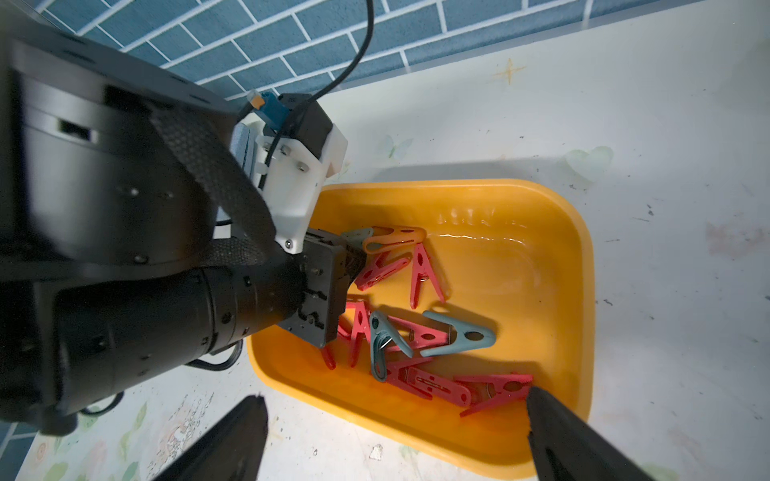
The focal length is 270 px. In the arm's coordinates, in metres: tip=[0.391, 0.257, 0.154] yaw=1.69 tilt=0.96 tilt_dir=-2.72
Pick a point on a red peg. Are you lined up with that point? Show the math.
Red peg: at (421, 379)
Spot straight below the gripper: (457, 393)
Gap right in the picture ≈ -0.028 m
Gap up in the picture ≈ 0.008 m
Picture right, in the arm's axes = (cos(yaw), sin(yaw)) = (cos(1.69), sin(1.69)) = (-0.119, 0.993)
Picture up, in the arm's axes = (-sin(yaw), cos(yaw)) = (-0.993, -0.119)
Move = gap right × picture right + gap up × picture up = -0.028 × (-0.119, 0.993) + 0.008 × (-0.993, -0.119) = (-0.005, -0.029) m
Goal = tip + move = (0.391, 0.257) + (-0.005, -0.029) = (0.386, 0.228) m
Distance to move = √((-0.005)² + (-0.029)²) = 0.029 m
Lined up (within 0.02 m)? 0.029 ≥ 0.02, so no
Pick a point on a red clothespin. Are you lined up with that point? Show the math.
Red clothespin: at (506, 396)
Spot straight below the gripper: (457, 393)
Gap right in the picture ≈ 0.034 m
Gap up in the picture ≈ -0.002 m
Picture right, in the arm's axes = (cos(yaw), sin(yaw)) = (cos(1.69), sin(1.69)) = (-0.119, 0.993)
Picture up, in the arm's axes = (-sin(yaw), cos(yaw)) = (-0.993, -0.119)
Move = gap right × picture right + gap up × picture up = 0.034 × (-0.119, 0.993) + (-0.002) × (-0.993, -0.119) = (-0.002, 0.034) m
Goal = tip + move = (0.391, 0.257) + (-0.002, 0.034) = (0.389, 0.291) m
Distance to move = √((-0.002)² + 0.034²) = 0.034 m
Lined up (within 0.02 m)? 0.034 ≥ 0.02, so no
